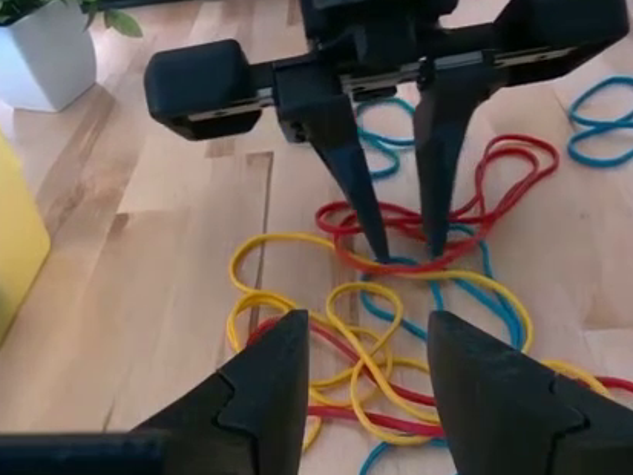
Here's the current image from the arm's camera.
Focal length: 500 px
- range point column 25, row 425 to point column 170, row 77 (centimetres): 14.6
- range point column 509, row 175 to point column 109, row 317 (centimetres): 21.0
- range point column 192, row 193 to point column 573, row 149 (centimetres): 21.0
- point column 25, row 425 range from camera (centimetres): 19.2
